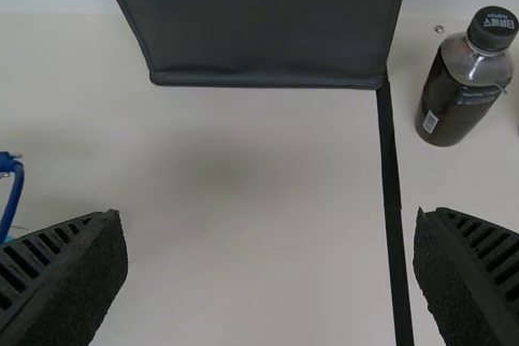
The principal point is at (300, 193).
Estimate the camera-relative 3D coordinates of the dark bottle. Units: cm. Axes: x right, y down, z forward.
(16.2, -11.8, 39.3)
